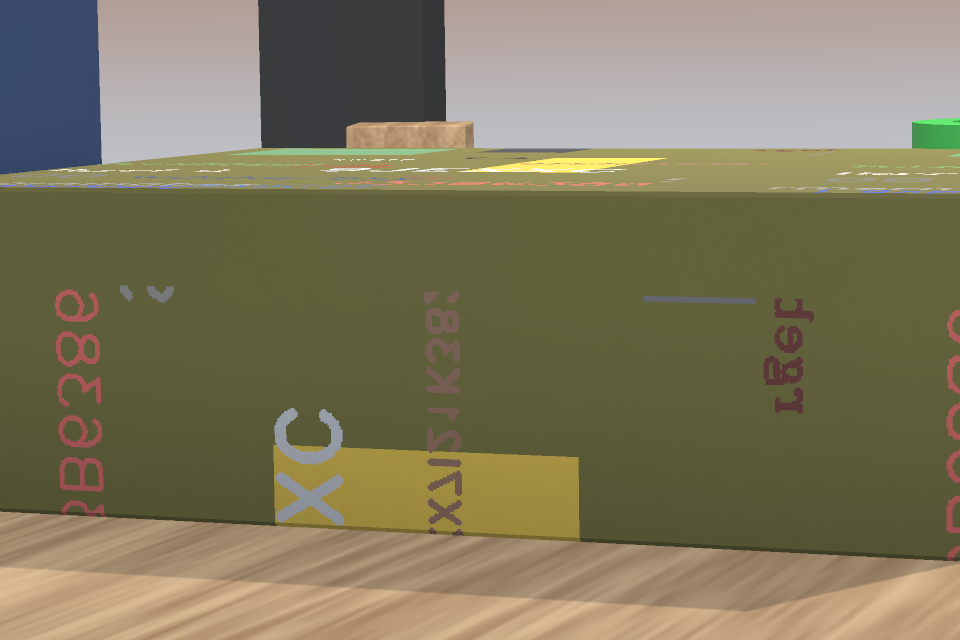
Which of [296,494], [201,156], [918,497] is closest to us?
[918,497]

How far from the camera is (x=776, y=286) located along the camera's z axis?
473 millimetres

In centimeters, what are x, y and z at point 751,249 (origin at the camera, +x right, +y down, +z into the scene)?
(4.4, -1.1, 47.4)

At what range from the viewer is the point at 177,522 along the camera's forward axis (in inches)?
20.31

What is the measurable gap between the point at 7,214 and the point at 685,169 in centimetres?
12.6

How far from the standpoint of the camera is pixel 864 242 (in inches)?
18.39

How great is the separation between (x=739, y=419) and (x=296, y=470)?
3.16 inches

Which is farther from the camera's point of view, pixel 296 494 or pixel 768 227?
pixel 296 494

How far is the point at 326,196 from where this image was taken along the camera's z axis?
500 millimetres

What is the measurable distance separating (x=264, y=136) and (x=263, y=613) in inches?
115.59

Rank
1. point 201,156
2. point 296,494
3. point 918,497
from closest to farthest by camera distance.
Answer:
point 918,497 → point 296,494 → point 201,156

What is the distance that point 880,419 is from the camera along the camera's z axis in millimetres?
469

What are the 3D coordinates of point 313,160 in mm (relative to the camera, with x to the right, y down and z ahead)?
(-35, -33, 611)

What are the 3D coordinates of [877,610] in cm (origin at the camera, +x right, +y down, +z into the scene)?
(5.8, 4.3, 43.0)

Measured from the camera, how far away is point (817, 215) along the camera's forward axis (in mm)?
469

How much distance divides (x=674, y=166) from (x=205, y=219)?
0.333 ft

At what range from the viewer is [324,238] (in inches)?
19.72

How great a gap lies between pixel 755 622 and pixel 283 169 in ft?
0.608

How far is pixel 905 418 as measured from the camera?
18.40 inches

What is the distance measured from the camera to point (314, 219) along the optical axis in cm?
50.1

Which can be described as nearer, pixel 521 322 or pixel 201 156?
pixel 521 322

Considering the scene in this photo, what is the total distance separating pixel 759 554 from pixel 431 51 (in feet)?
9.311

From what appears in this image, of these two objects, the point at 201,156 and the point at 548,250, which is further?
the point at 201,156
